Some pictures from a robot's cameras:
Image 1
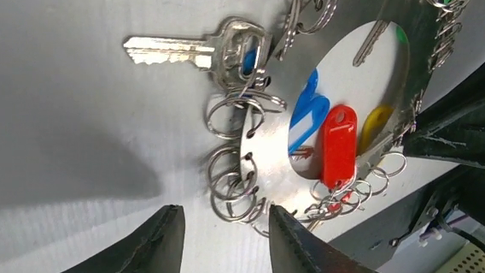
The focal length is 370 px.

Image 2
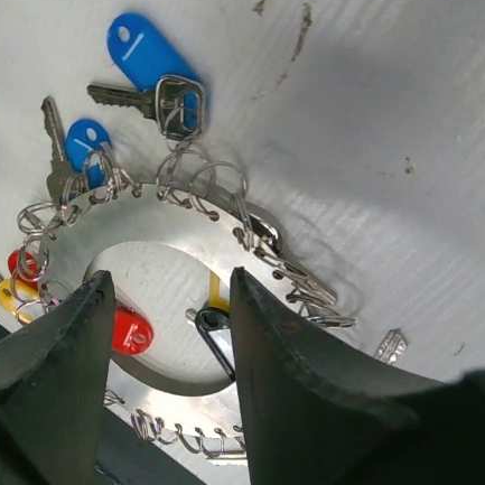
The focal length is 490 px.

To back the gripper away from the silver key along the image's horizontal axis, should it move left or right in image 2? Right
